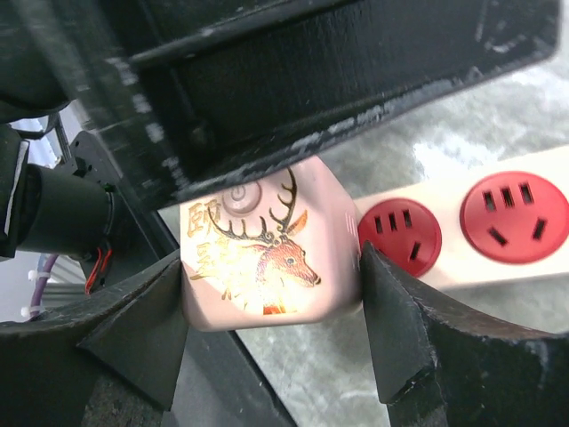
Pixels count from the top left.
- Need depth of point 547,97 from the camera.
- I'd estimate 0.162 meters.
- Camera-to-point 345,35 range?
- Maybe 0.062 meters.
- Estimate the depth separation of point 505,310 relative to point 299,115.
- Point 505,310 is 0.087 meters farther back.
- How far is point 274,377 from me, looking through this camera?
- I'd say 0.199 meters.
